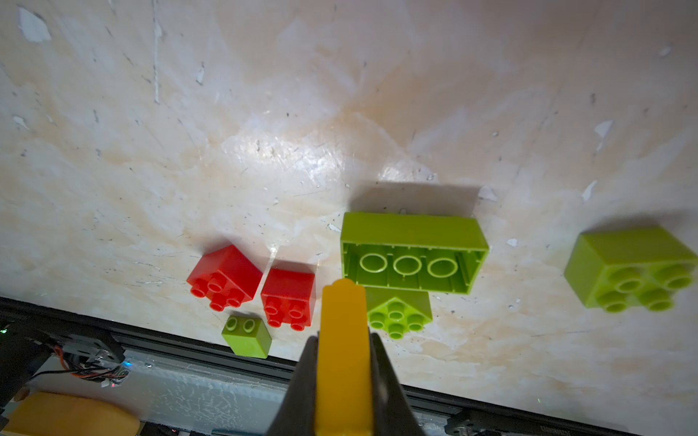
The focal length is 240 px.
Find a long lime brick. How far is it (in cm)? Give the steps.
Location: (412, 253)
Edges: (341, 246), (485, 257)
Size in the image = √((485 − 341)² + (257 − 246)²) = 144 px
True size ≈ 6.4 cm
Distance from the camera = focal length × true size / size in the image = 240 × 6.4 / 144 = 10.7 cm
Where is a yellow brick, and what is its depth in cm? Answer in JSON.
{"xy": [341, 362], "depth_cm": 7.2}
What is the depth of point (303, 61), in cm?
9.1
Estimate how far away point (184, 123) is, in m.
0.112
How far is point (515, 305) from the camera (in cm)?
16.0
